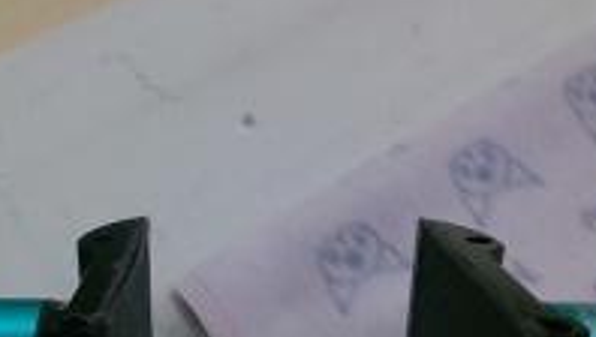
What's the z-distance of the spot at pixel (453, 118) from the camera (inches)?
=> 10.0 in
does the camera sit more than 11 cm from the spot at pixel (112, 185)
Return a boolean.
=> true
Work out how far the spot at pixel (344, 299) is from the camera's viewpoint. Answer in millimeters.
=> 207 mm
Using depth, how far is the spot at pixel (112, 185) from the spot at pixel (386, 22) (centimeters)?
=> 13.4 cm
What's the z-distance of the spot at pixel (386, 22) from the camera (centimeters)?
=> 28.6 cm
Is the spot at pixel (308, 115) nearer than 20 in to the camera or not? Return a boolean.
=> true
